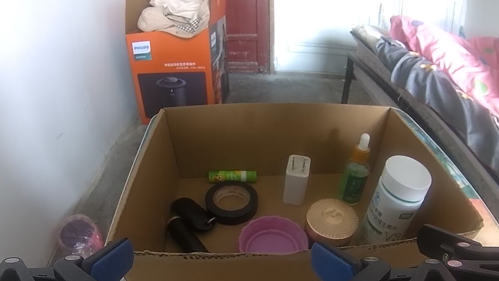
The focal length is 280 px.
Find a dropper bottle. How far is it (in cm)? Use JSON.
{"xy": [357, 172], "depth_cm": 30.5}
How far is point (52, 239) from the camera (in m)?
0.847
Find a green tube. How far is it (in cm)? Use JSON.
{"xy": [231, 175], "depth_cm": 37.6}
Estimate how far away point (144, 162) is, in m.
0.252
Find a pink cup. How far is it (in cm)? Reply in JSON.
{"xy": [272, 239], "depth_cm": 29.0}
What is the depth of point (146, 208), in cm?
25.4
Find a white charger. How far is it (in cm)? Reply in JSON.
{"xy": [297, 179], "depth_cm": 31.8}
